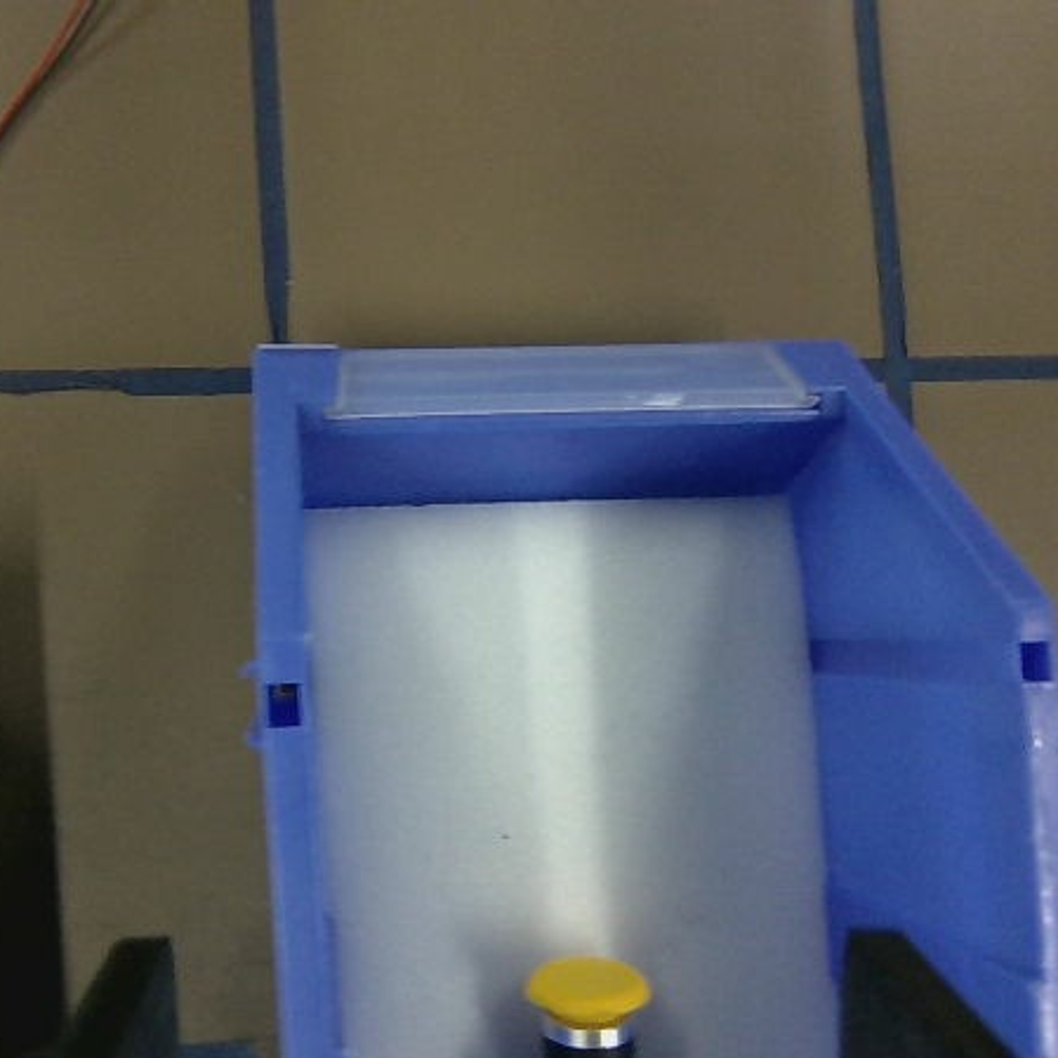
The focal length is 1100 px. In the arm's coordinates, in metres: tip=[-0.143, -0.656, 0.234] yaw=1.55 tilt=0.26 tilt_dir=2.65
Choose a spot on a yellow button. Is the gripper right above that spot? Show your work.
Yellow button: at (583, 990)
Spot straight below the gripper: (387, 817)
Gap right in the image ≈ 0.058 m
Gap up in the image ≈ -0.054 m
Image right, in the arm's axes = (cos(yaw), sin(yaw)) = (cos(1.55), sin(1.55)) = (0.021, 1.000)
Image up, in the arm's axes = (-sin(yaw), cos(yaw)) = (-1.000, 0.021)
Move = gap right × image right + gap up × image up = 0.058 × (0.021, 1.000) + (-0.054) × (-1.000, 0.021) = (0.055, 0.057) m
New position = tip + move = (-0.143, -0.656) + (0.055, 0.057) = (-0.088, -0.599) m
Length of the move = √(0.055² + 0.057²) = 0.079 m
Lined up (within 0.02 m)? 0.079 ≥ 0.02, so no
